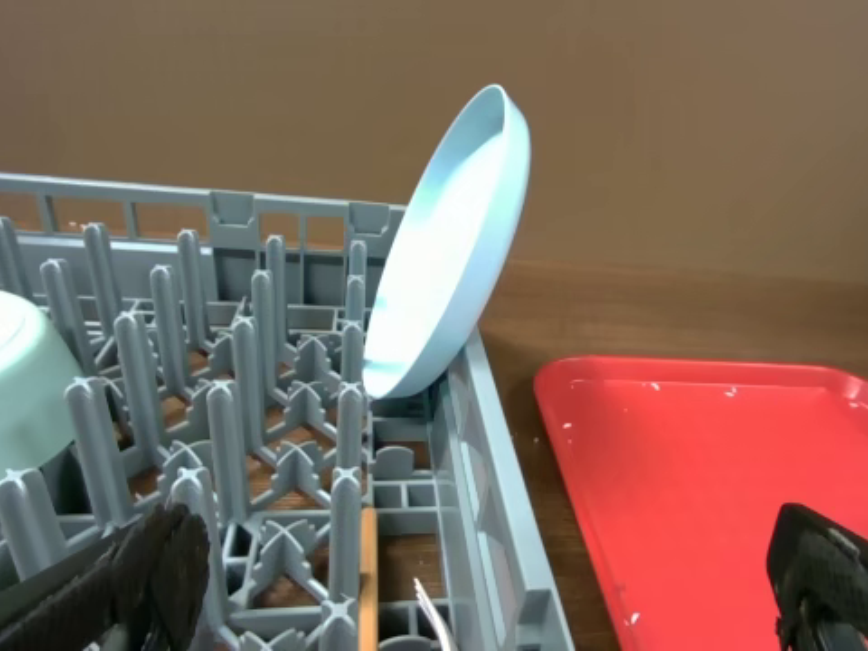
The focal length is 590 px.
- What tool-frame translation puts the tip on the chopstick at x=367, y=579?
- left 0.049 m, down 0.126 m, forward 0.099 m
